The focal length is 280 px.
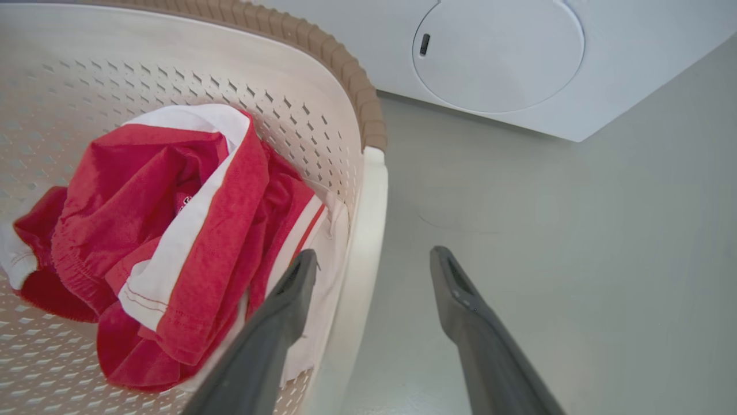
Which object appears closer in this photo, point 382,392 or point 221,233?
point 221,233

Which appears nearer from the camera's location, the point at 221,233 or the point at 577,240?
the point at 221,233

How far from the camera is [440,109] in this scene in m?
0.285

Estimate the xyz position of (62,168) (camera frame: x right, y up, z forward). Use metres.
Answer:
(-0.251, 0.032, 0.222)

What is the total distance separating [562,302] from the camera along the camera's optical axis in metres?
0.248

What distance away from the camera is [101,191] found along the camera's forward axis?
6.88 inches

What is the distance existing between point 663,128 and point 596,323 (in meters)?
0.210

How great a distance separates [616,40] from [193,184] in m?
0.276

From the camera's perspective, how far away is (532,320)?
24.6cm

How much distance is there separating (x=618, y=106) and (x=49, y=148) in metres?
0.423

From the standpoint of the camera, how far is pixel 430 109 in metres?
0.285

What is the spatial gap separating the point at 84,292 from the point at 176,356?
0.083 m

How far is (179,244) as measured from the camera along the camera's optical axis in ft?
0.526

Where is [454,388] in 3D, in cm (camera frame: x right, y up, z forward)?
(7.3, -15.2, 23.7)

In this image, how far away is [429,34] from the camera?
0.177m

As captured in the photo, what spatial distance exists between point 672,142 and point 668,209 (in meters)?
0.073

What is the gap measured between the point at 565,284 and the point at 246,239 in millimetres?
269

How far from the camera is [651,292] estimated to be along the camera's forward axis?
0.246 meters

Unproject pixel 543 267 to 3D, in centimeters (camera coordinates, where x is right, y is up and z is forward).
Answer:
(15.9, -5.4, 25.5)

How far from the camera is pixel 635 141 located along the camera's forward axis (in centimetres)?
27.5

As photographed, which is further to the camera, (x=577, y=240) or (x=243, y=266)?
(x=577, y=240)
